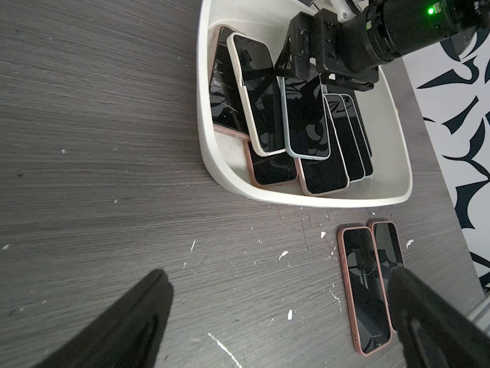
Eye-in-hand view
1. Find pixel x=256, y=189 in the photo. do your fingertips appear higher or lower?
lower
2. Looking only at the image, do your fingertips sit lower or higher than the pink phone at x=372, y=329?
higher
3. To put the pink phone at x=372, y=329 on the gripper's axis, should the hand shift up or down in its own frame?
down
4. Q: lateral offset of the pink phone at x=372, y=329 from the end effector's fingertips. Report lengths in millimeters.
135mm to the right
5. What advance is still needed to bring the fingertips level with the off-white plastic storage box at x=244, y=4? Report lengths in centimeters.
around 31.0cm
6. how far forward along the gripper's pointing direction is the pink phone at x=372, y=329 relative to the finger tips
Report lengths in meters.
around 0.122m
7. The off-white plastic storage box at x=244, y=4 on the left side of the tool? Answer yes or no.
yes
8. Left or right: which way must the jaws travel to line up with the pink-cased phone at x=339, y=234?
right
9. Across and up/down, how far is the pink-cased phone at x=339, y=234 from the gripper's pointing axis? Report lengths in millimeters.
97mm to the right and 173mm down
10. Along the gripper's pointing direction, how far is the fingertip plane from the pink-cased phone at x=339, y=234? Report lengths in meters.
around 0.196m
